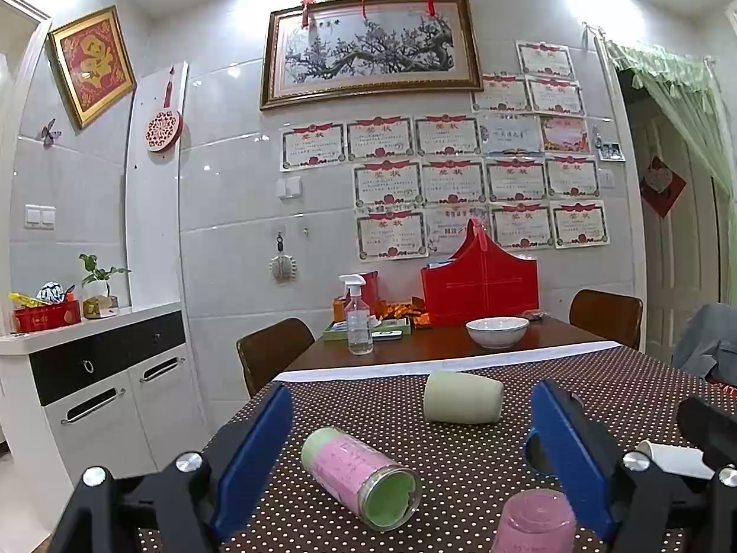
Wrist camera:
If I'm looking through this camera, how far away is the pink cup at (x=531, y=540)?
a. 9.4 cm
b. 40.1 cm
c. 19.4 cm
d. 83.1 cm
c. 19.4 cm
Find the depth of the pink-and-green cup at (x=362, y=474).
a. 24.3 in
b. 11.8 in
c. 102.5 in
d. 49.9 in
b. 11.8 in
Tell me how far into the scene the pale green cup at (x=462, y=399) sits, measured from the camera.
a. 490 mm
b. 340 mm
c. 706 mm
a. 490 mm
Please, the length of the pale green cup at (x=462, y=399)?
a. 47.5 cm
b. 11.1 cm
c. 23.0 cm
b. 11.1 cm
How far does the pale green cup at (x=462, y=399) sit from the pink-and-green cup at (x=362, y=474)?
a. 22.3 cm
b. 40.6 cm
a. 22.3 cm
